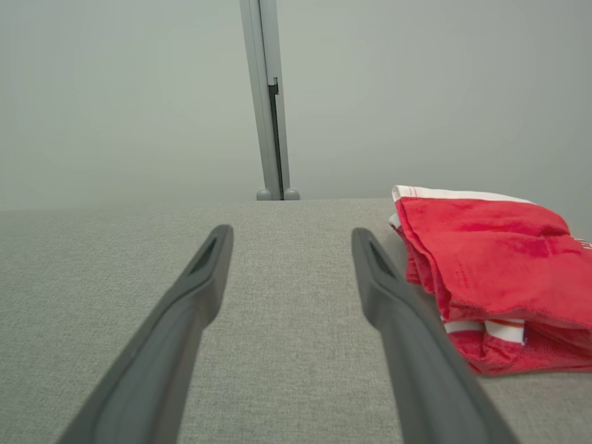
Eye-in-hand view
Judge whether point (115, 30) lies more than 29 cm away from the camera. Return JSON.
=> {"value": true}
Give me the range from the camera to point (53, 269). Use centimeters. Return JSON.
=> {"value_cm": 33.6}
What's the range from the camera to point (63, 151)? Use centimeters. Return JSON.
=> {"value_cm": 75.2}
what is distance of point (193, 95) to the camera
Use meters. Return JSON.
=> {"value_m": 0.648}
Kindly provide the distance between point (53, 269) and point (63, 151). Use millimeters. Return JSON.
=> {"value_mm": 574}
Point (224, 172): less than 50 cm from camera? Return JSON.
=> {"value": false}
